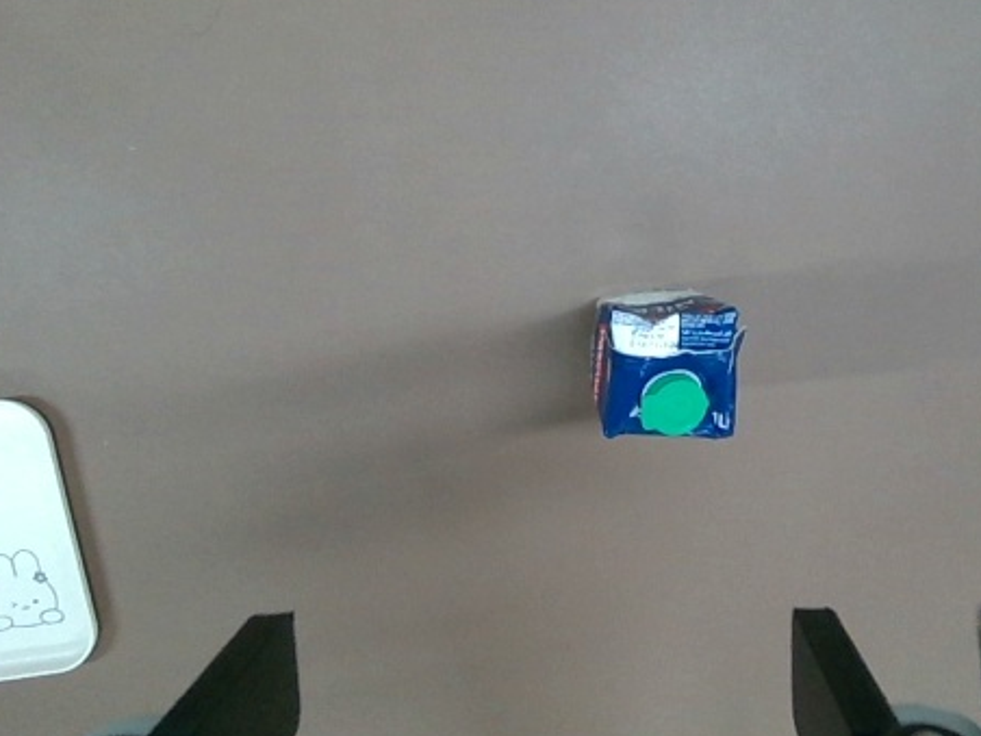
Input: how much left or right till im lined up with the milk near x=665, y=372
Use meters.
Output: right by 0.046 m
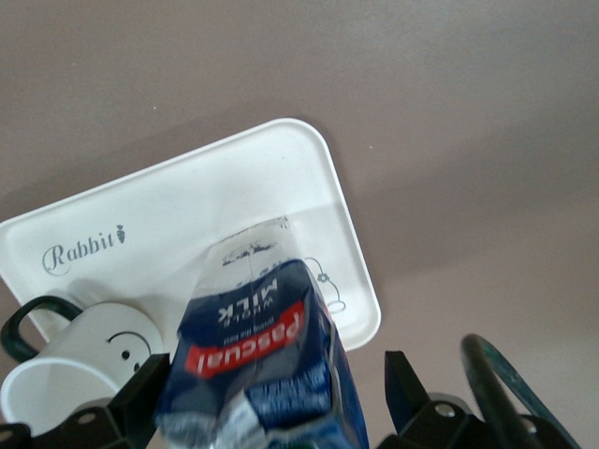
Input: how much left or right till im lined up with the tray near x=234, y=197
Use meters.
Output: left by 0.044 m
